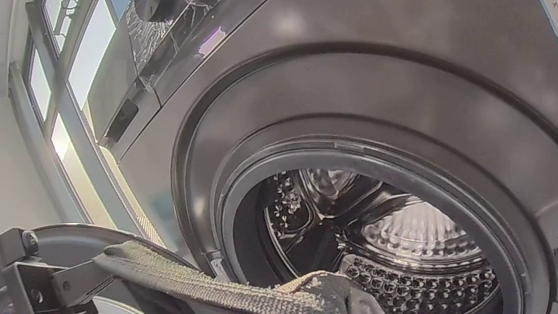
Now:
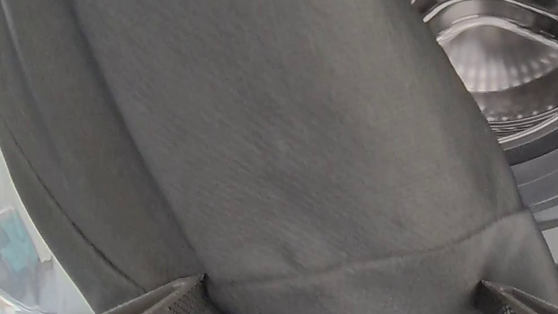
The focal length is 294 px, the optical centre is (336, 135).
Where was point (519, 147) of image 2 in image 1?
out of view
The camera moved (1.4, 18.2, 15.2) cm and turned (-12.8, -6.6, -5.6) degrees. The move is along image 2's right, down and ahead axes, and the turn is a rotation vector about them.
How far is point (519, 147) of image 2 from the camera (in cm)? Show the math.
Match in image 1: out of view, so can't triangulate
Depth: about 19.6 cm
